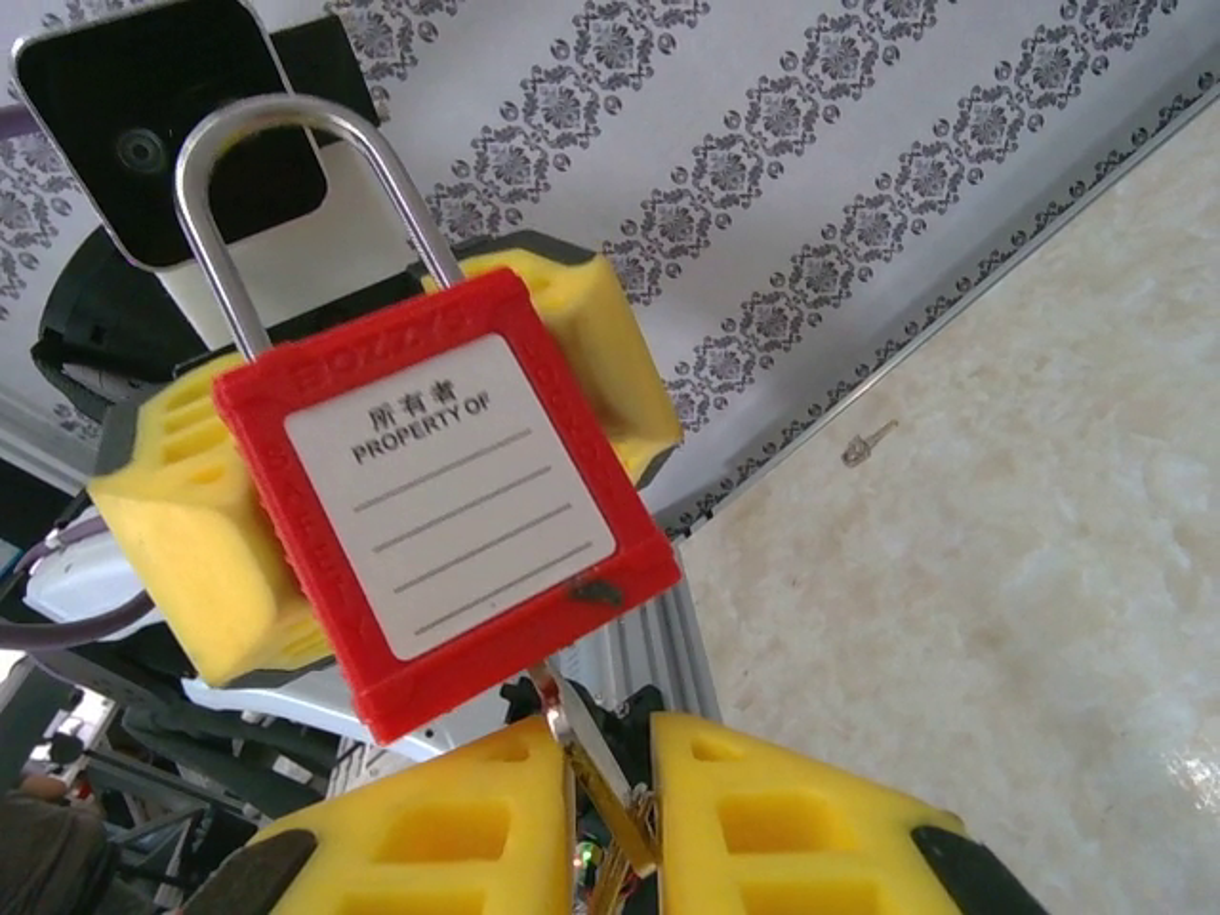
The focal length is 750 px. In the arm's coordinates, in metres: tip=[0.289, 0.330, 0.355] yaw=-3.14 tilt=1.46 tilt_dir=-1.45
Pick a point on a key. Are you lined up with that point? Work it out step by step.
Key: at (567, 748)
Where the gripper would land if it went straight down: (615, 748)
Gap right in the picture ≈ 0.004 m
Gap up in the picture ≈ -0.007 m
Picture right, in the arm's axes = (cos(yaw), sin(yaw)) = (cos(-3.14), sin(-3.14)) = (-1.000, -0.002)
Picture up, in the arm's axes = (-sin(yaw), cos(yaw)) = (0.002, -1.000)
Move = gap right × picture right + gap up × picture up = 0.004 × (-1.000, -0.002) + (-0.007) × (0.002, -1.000) = (-0.004, 0.007) m
Target = tip + move = (0.289, 0.330) + (-0.004, 0.007) = (0.285, 0.337) m
Distance to move = √((-0.004)² + 0.007²) = 0.008 m
Lined up (within 0.02 m)? 0.008 < 0.02, so yes
